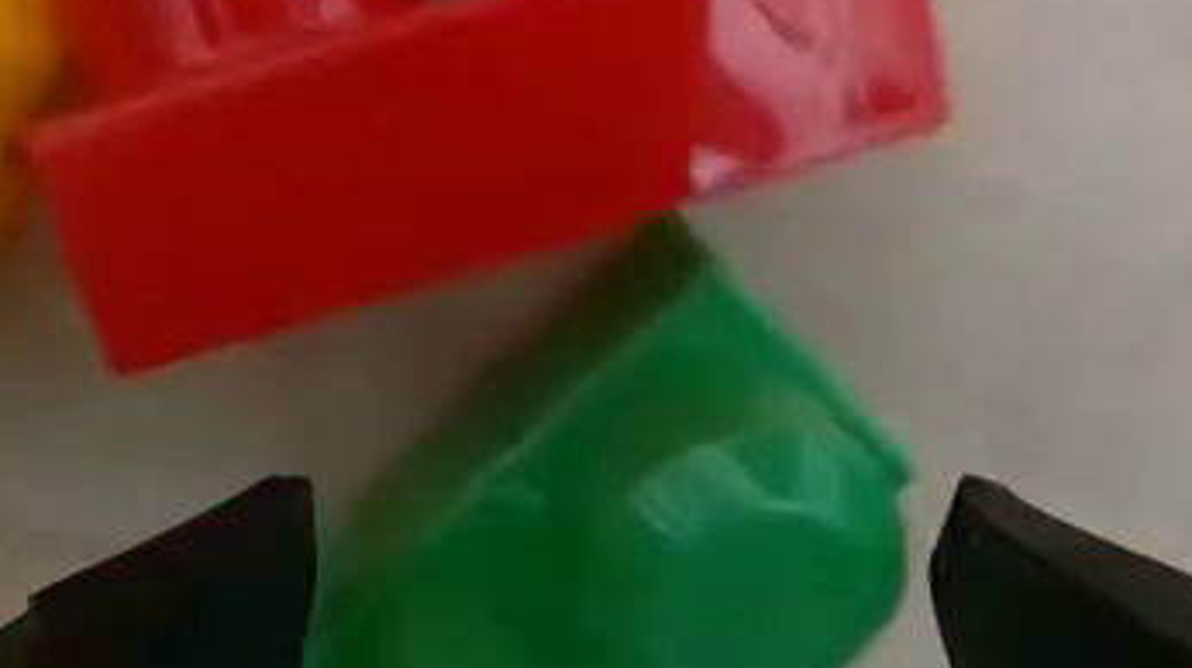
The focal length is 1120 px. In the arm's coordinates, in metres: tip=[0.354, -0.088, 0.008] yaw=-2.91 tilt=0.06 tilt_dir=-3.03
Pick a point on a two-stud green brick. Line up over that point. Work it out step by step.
Two-stud green brick: at (594, 559)
Going straight down, the gripper lands at: (632, 514)
Error right in the picture ≈ -0.006 m
Error up in the picture ≈ 0.005 m (measured parallel to the ground, though from here the point appears below the landing spot)
Picture right, in the arm's axes = (cos(yaw), sin(yaw)) = (cos(-2.91), sin(-2.91)) = (-0.973, -0.230)
Picture up, in the arm's axes = (-sin(yaw), cos(yaw)) = (0.230, -0.973)
Move = error right × picture right + error up × picture up = -0.006 × (-0.973, -0.230) + 0.005 × (0.230, -0.973) = (0.007, -0.003) m
New position = tip + move = (0.354, -0.088) + (0.007, -0.003) = (0.361, -0.091) m
Distance to move = √(0.007² + (-0.003)²) = 0.008 m
Already lined up (within 0.02 m)? 0.008 < 0.02, so yes
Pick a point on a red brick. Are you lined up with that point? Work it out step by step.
Red brick: at (494, 63)
Going straight down, the gripper lands at: (632, 514)
Error right in the picture ≈ -0.013 m
Error up in the picture ≈ 0.043 m
Picture right, in the arm's axes = (cos(yaw), sin(yaw)) = (cos(-2.91), sin(-2.91)) = (-0.973, -0.230)
Picture up, in the arm's axes = (-sin(yaw), cos(yaw)) = (0.230, -0.973)
Move = error right × picture right + error up × picture up = -0.013 × (-0.973, -0.230) + 0.043 × (0.230, -0.973) = (0.023, -0.039) m
New position = tip + move = (0.354, -0.088) + (0.023, -0.039) = (0.377, -0.127) m
Distance to move = √(0.023² + (-0.039)²) = 0.045 m
Lined up (within 0.02 m)? 0.045 ≥ 0.02, so no
